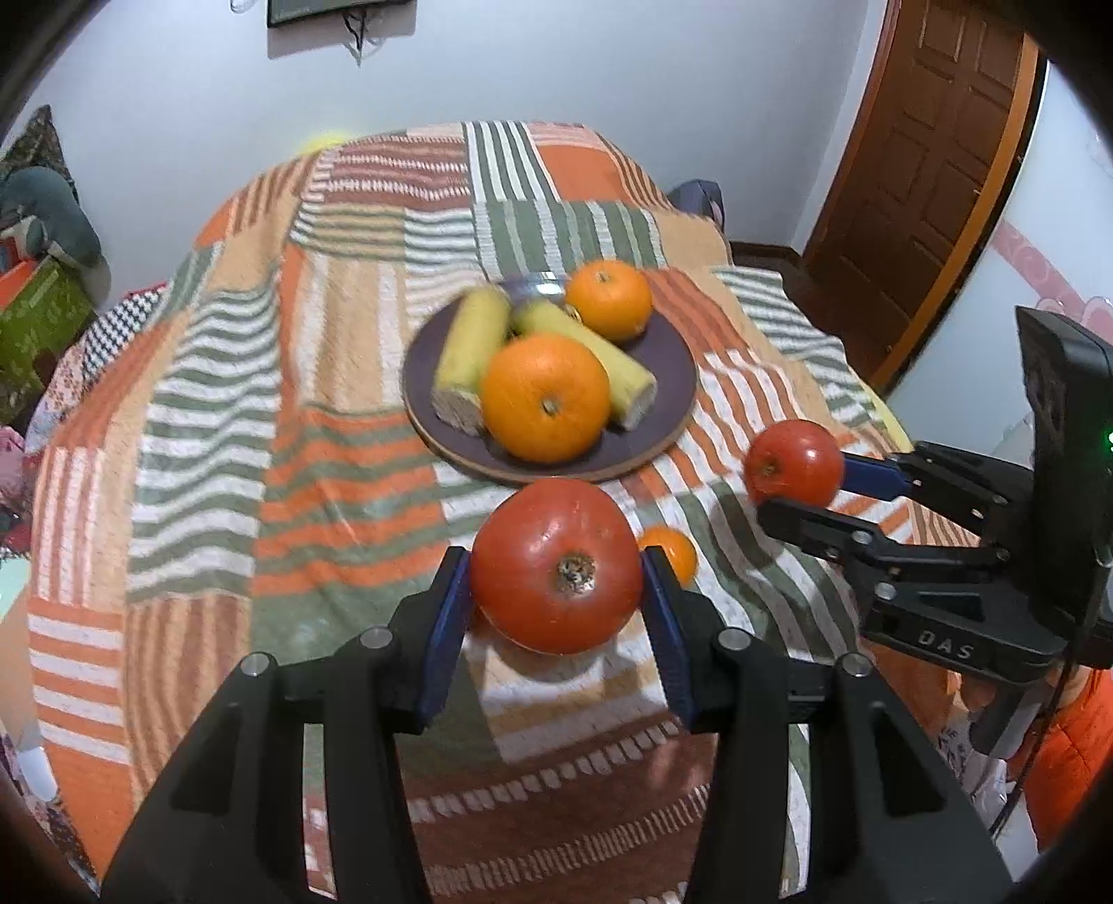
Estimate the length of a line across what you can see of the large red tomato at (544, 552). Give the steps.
Actual size: about 4.6 cm
Edge pixels: (509, 497), (604, 644)
Apparent size = sqrt((604 - 509)^2 + (644 - 497)^2) = 175 px
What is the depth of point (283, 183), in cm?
34.5
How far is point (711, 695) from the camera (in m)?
0.06
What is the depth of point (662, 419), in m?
0.25
